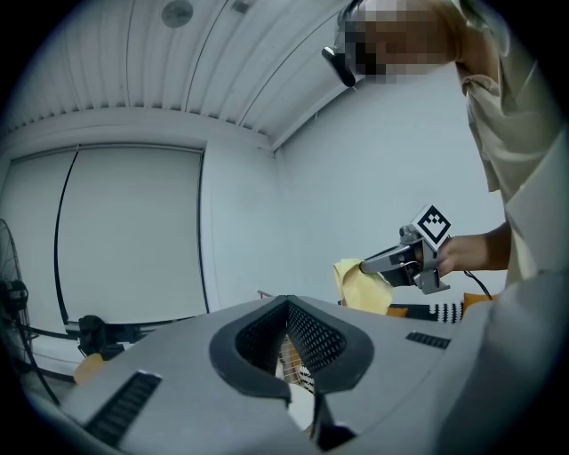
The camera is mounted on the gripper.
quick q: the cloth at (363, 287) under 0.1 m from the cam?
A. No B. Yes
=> A. No
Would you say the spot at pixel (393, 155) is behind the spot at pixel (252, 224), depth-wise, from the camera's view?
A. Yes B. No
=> B. No
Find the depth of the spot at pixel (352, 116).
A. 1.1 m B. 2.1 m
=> A. 1.1 m
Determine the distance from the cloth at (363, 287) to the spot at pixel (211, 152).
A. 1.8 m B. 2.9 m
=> A. 1.8 m
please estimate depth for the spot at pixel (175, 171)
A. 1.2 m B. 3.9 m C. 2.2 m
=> A. 1.2 m
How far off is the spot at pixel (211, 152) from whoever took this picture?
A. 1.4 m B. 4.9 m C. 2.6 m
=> A. 1.4 m
